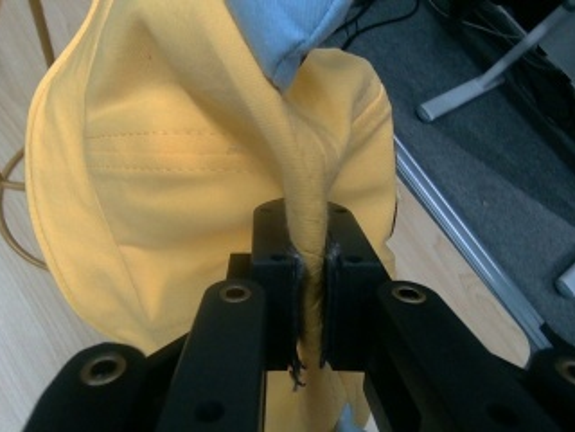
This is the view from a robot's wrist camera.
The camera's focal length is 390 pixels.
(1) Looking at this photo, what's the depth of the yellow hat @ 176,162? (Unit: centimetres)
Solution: Somewhere near 13.3 cm.
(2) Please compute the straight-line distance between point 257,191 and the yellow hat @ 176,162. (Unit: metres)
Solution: Roughly 0.030 m.
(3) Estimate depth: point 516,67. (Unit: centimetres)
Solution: It's about 174.7 cm away.
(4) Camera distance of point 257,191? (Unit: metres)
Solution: 0.131 m from the camera.
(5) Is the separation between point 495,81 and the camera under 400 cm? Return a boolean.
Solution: true
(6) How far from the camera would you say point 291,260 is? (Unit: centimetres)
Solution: Around 8.1 cm.
